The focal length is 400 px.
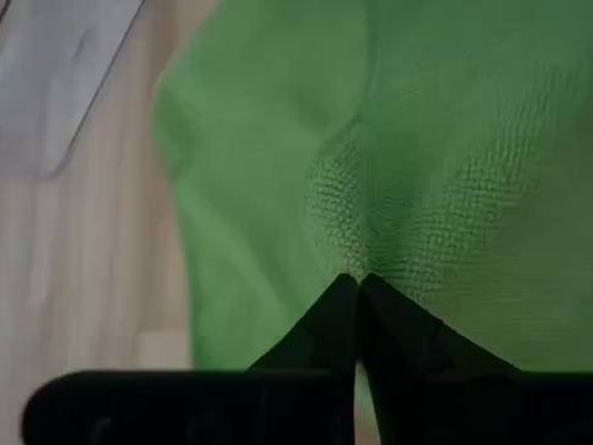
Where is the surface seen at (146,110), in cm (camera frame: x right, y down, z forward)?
(-11.3, -8.5, 31.2)

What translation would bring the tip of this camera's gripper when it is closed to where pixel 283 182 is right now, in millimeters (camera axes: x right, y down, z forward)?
(-26, -44, 135)

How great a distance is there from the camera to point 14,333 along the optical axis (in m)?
0.334

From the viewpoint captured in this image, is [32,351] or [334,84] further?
[32,351]

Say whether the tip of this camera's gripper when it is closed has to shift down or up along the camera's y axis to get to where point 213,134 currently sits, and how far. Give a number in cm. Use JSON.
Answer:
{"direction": "up", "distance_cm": 7.8}

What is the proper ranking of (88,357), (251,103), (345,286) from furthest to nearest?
(88,357)
(251,103)
(345,286)

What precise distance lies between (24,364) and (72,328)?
5.7cm

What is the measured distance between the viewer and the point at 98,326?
298 millimetres

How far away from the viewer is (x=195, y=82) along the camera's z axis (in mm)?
276

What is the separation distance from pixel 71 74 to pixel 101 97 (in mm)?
48

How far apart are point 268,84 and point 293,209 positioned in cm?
8.2

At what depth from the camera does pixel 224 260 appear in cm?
25.6

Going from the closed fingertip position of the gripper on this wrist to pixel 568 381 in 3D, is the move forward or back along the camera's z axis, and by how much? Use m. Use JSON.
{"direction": "back", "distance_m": 0.075}

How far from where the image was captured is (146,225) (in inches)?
11.55

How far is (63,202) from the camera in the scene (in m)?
0.334

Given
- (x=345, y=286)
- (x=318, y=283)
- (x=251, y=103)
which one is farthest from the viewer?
(x=251, y=103)

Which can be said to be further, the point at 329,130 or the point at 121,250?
the point at 121,250

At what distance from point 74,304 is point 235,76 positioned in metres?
0.207

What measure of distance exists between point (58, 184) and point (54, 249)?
53 millimetres

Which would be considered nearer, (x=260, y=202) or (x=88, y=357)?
(x=260, y=202)

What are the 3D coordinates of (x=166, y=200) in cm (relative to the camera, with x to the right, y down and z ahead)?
(-9.1, -1.5, 29.0)

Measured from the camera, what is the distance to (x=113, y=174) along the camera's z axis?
12.41 inches

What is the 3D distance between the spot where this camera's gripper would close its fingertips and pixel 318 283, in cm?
11.8

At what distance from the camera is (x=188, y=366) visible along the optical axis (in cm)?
26.1

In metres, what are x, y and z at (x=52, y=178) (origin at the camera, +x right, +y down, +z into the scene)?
(-0.201, -0.036, 0.344)

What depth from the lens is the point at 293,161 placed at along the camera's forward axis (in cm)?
24.1

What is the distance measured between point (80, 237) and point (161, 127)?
0.109 meters
